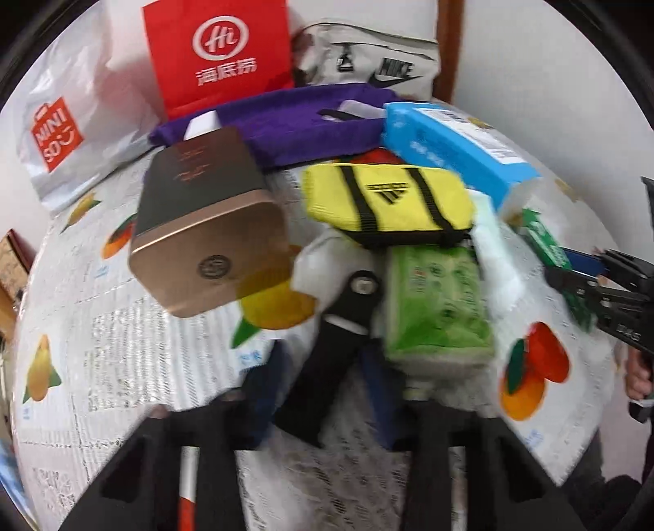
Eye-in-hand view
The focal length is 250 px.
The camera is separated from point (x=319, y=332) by twelve centimetres.
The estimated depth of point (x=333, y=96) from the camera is thirty-five centimetres.
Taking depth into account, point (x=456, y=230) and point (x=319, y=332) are ten centimetres apart.
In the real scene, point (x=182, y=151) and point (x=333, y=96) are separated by thirty-three centimetres, point to point.
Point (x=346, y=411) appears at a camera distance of eleven centimetres.
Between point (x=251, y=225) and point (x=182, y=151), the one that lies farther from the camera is point (x=182, y=151).
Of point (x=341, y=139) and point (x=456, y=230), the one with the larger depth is point (x=341, y=139).
